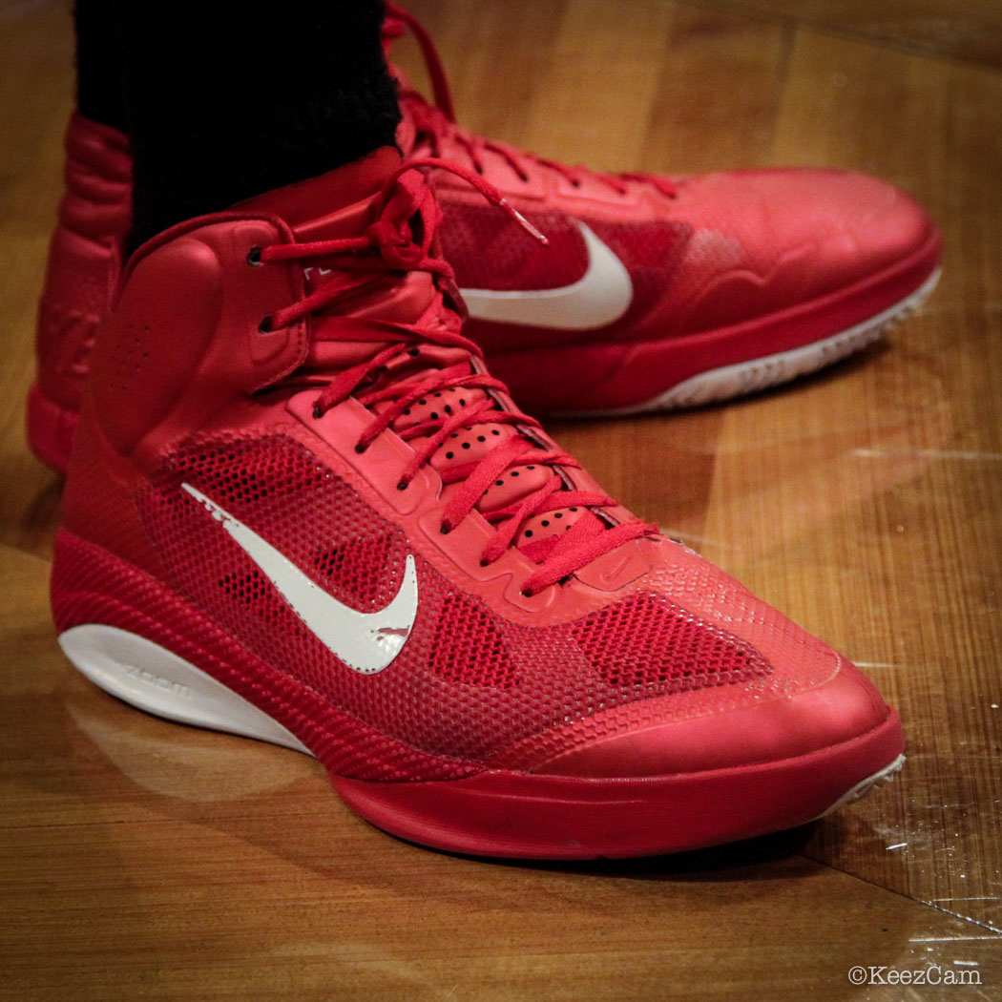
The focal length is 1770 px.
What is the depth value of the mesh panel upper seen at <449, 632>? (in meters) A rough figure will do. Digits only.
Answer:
0.50
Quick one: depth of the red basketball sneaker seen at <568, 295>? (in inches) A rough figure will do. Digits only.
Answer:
26
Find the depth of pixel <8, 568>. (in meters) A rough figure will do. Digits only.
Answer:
0.63
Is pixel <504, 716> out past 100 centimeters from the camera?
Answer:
no
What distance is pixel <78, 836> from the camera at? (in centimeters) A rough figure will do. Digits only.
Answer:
53
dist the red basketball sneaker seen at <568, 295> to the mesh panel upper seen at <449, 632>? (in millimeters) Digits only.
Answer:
199
